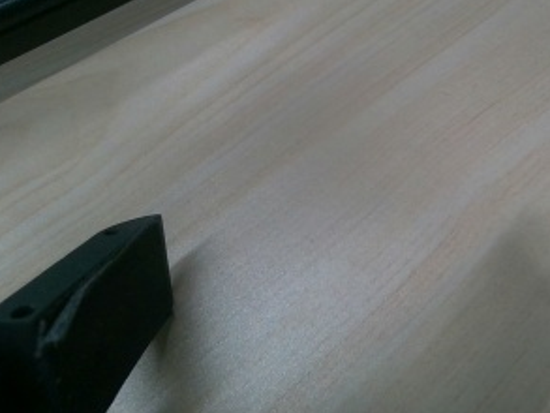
Operator: Could you figure out which of the spot at (117, 49) and the spot at (393, 122) is farther away?
Robot: The spot at (117, 49).
Operator: distance from camera to the bare counter at (378, 145)?
Robot: Around 149 millimetres.
Operator: Please report the distance between the lens and the spot at (479, 365).
Robot: Around 112 millimetres.
Operator: What's the depth of the spot at (312, 152) in this frame?
Robot: Around 151 millimetres.
Operator: Which of the spot at (357, 106) or the spot at (19, 293) is the shorter distance from the camera?
Robot: The spot at (19, 293).
Operator: What's the z-distance of the spot at (549, 248) from the camera?
Robot: Around 124 millimetres.
